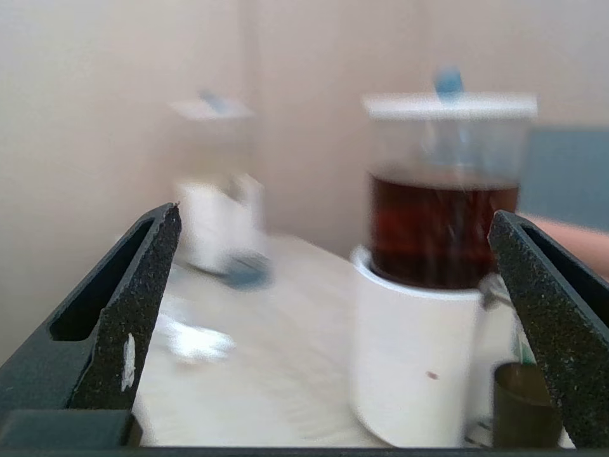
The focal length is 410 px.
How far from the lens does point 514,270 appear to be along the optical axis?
11.0 centimetres

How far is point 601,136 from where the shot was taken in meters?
1.188

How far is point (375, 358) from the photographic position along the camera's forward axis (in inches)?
21.37

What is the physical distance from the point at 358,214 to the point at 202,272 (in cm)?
71.8

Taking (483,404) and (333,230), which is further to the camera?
(333,230)

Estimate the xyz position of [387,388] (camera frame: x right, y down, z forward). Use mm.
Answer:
(108, 207, 533)

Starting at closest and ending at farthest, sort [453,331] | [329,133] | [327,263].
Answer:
[453,331]
[327,263]
[329,133]

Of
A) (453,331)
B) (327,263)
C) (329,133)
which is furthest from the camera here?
(329,133)

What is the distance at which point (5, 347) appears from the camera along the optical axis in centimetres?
109.9

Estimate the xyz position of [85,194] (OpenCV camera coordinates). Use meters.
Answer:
(-0.612, -0.095, 1.138)

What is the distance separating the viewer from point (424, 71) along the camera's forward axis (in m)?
1.661

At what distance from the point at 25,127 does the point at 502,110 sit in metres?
1.103

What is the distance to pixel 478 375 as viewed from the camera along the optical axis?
0.492 m

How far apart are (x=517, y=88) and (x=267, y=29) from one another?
2.951 ft

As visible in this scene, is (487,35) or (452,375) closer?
(452,375)

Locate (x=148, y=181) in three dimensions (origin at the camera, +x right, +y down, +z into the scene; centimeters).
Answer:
(-46.3, -14.0, 121.8)

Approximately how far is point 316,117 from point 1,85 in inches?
35.85

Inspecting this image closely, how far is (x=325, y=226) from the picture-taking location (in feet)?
5.157

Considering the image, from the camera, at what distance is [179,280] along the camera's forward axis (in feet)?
3.568

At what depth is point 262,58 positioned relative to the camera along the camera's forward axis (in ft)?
4.293

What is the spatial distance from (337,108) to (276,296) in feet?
2.618

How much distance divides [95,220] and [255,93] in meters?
0.621

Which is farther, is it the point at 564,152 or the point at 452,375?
the point at 564,152
